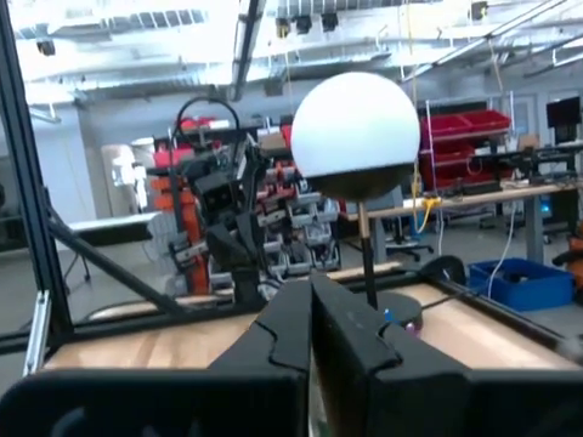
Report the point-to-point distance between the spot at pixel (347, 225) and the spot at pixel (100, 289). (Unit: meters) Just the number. 2.69
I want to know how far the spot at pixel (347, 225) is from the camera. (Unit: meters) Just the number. 2.75
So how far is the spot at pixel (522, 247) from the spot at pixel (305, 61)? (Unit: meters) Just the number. 3.13
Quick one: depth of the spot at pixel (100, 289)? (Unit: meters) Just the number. 3.90
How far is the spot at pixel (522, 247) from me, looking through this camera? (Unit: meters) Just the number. 3.46
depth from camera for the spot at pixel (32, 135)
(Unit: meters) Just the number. 0.67
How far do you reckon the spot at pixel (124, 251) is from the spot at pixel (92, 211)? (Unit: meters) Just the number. 0.83
